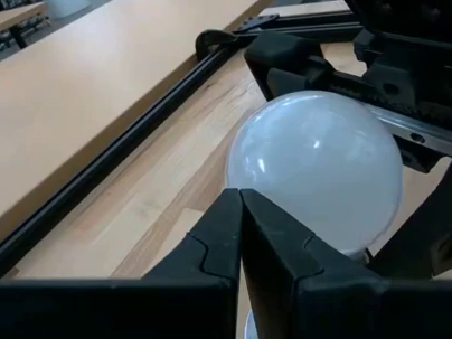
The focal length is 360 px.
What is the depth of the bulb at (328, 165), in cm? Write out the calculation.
True size ~ 6.0 cm
Edge pixels: (249, 119), (397, 205)
Apparent size = sqrt((397 - 249)**2 + (205 - 119)**2) = 171 px
Distance from the camera = focal length * true size / apparent size = 360 * 6.0 / 171 = 12.6 cm
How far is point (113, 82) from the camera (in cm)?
61.5
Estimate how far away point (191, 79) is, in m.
0.51
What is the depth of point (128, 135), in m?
0.43
